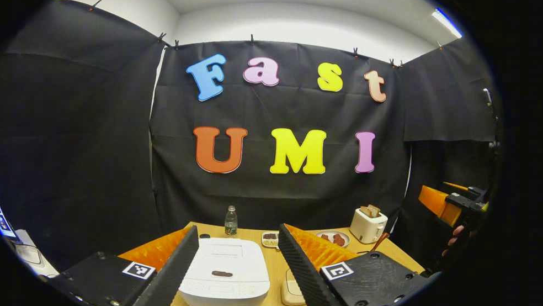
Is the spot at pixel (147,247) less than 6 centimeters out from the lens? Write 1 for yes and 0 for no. 0
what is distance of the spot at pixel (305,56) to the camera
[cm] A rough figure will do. Close to 101 centimeters.
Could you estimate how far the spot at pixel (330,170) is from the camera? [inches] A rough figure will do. About 40 inches from the camera.
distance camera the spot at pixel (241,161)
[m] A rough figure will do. The spot at pixel (241,161) sits about 0.99 meters away.
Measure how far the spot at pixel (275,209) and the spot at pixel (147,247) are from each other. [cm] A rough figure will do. My estimate is 97 centimeters.
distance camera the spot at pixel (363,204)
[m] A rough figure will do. About 0.97 meters.
